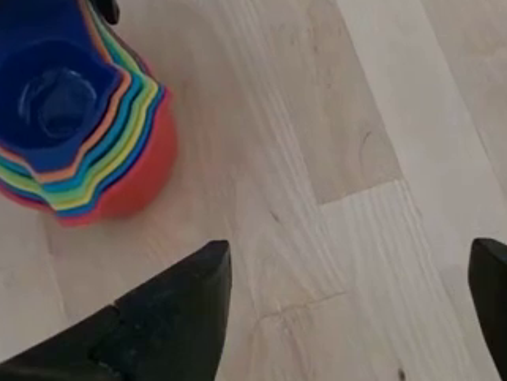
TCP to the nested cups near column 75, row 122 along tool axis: 12.3 centimeters
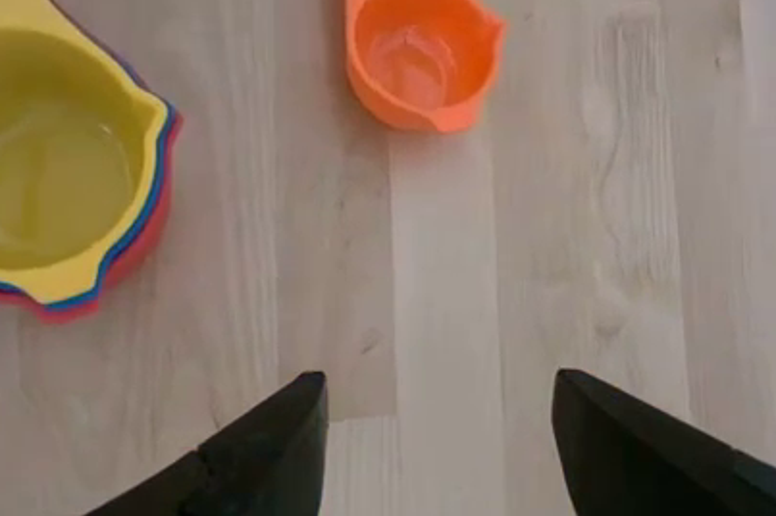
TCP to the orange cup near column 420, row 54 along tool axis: 18.8 centimeters
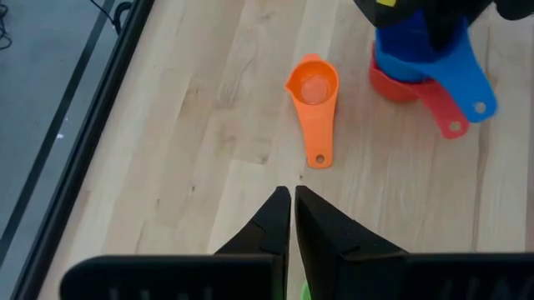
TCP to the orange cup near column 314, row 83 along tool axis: 26.5 centimeters
